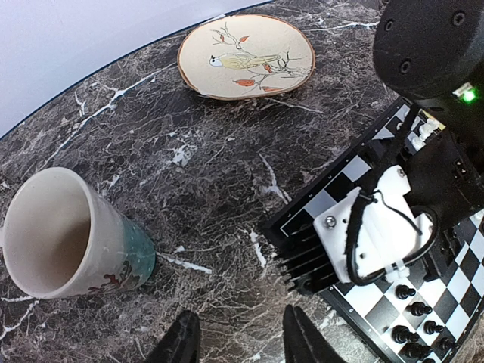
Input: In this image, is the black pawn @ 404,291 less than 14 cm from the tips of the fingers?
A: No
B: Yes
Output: A
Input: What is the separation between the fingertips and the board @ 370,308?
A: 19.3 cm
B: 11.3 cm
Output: A
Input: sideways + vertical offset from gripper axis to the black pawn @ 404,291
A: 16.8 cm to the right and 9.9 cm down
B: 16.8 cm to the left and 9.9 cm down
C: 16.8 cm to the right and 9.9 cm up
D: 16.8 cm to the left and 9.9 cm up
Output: A
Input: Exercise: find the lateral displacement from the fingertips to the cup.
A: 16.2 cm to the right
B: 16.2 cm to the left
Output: B
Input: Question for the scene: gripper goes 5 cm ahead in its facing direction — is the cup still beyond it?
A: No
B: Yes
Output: B
